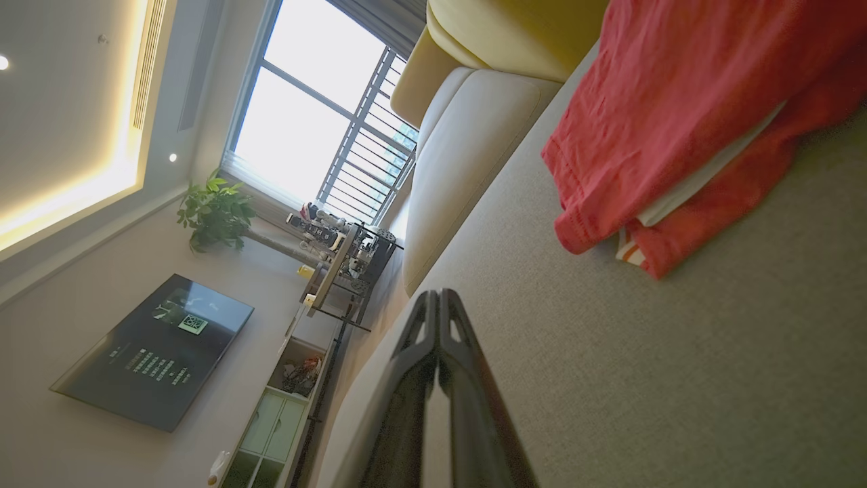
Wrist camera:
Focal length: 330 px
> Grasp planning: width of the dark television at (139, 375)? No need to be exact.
0.8 m.
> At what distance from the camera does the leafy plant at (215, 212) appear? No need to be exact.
3.3 m.
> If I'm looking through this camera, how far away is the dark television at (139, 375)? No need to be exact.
2.2 m.
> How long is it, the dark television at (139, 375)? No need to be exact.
1.2 m.
